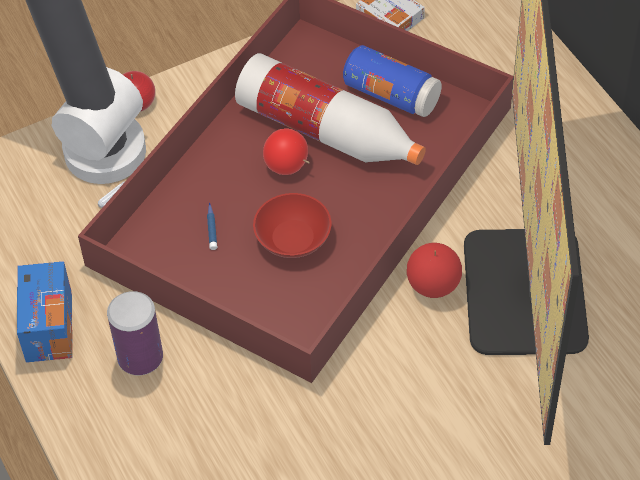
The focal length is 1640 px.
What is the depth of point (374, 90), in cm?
259.9
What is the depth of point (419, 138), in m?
2.588
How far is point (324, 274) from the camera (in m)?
2.435
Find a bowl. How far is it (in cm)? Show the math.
Pixel: (292, 225)
Endpoints: (253, 225), (330, 225)
Size in the image = 330 - 253 = 77 px
True size ~ 11.5 cm
Distance from the camera = focal length * true size / size in the image = 1640 * 11.5 / 77 = 244.9 cm
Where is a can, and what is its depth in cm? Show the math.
Pixel: (135, 333)
Endpoints: (112, 337), (158, 328)
Size in the image = sqrt((158 - 112)**2 + (337 - 328)**2) = 47 px
True size ~ 6.5 cm
Distance from the camera = focal length * true size / size in the image = 1640 * 6.5 / 47 = 226.8 cm
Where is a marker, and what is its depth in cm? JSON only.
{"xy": [211, 228], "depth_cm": 247.7}
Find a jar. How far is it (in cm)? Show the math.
Pixel: (391, 81)
Endpoints: (346, 61), (437, 100)
Size in the image = sqrt((437 - 346)**2 + (100 - 61)**2) = 99 px
True size ~ 15.7 cm
Distance from the camera = focal length * true size / size in the image = 1640 * 15.7 / 99 = 260.1 cm
